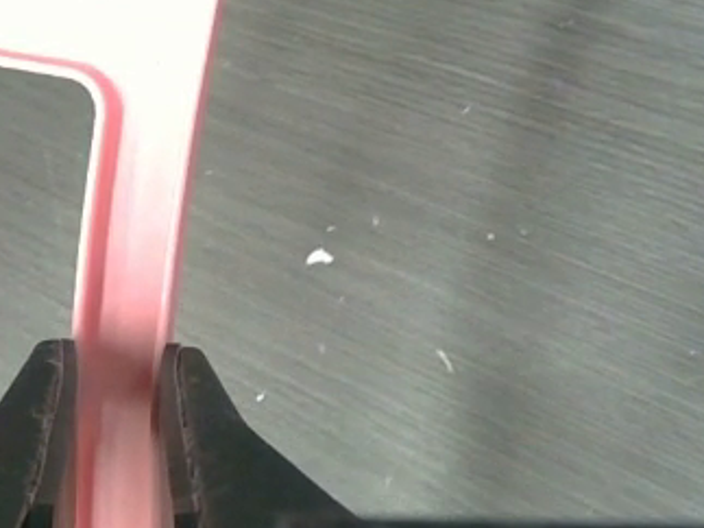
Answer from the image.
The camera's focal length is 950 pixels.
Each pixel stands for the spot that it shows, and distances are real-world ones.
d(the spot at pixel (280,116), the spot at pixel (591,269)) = 13.8 centimeters
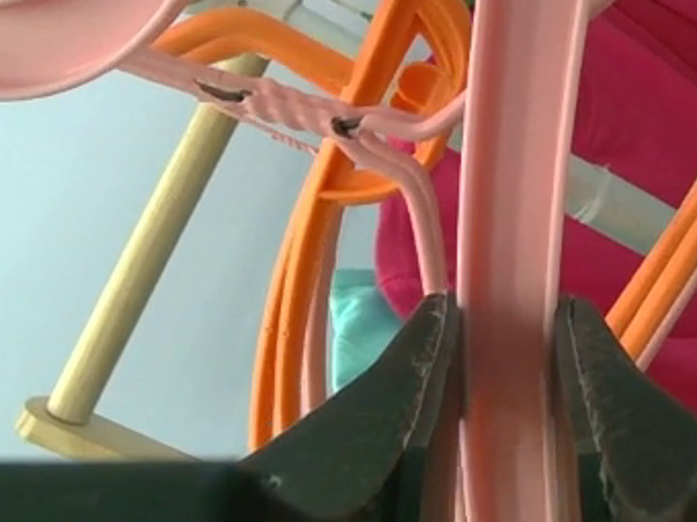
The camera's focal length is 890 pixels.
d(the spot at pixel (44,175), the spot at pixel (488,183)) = 69.9 centimeters
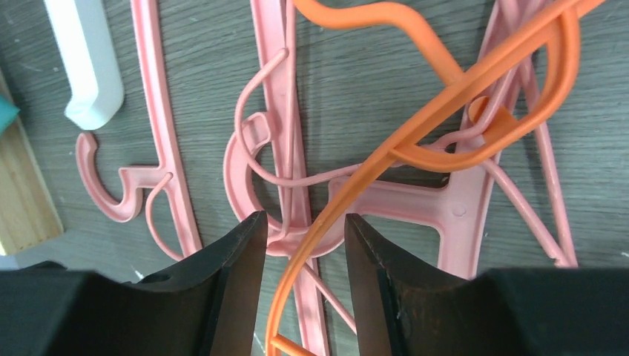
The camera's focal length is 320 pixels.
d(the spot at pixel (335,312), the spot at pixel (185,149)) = 14.0 centimeters
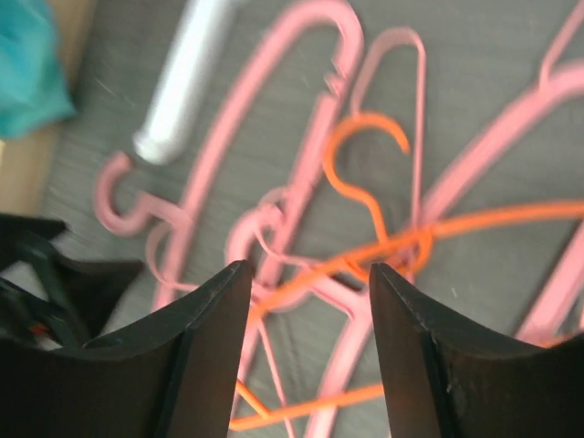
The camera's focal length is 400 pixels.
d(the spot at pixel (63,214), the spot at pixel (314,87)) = 31.2 centimeters
